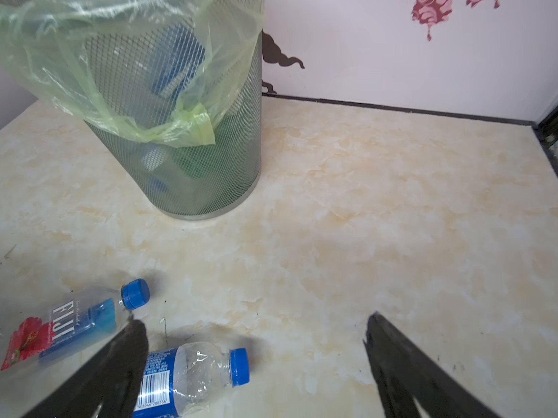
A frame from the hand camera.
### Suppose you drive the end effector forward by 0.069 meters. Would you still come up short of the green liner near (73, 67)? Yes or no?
Yes.

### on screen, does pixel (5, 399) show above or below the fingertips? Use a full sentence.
In the picture, pixel (5, 399) is below the fingertips.

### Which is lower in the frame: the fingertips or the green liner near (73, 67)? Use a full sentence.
In the frame, the fingertips appear lower than the green liner near (73, 67).

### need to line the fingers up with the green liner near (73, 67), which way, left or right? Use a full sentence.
To center on the green liner near (73, 67), the arm must translate left.

